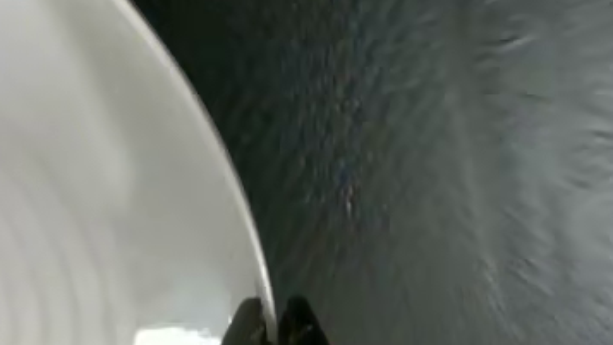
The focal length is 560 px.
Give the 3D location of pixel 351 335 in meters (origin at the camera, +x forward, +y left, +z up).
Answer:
(0.151, -0.012, -0.043)

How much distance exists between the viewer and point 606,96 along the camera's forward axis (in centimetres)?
13.4

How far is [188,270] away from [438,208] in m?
0.063

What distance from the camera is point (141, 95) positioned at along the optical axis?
0.122 m

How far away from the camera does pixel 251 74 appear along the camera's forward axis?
0.130m

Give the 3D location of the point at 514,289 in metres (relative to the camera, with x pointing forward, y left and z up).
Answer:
(0.148, -0.053, -0.030)

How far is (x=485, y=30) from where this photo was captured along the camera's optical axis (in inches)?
5.05

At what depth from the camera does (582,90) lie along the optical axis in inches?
5.24

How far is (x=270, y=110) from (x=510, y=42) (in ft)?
0.191

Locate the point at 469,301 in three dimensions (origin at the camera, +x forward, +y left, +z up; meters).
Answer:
(0.149, -0.042, -0.033)

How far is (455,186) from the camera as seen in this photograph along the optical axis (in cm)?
14.0

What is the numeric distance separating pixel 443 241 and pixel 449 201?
0.011 m

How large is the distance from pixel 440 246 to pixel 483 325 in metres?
0.026

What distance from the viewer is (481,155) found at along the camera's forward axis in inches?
5.41

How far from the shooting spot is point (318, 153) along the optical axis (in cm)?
13.6

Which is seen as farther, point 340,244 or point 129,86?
point 340,244

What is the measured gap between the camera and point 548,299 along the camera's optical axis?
14.9 centimetres

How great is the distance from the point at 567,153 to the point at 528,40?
30 mm

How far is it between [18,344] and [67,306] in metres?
0.017
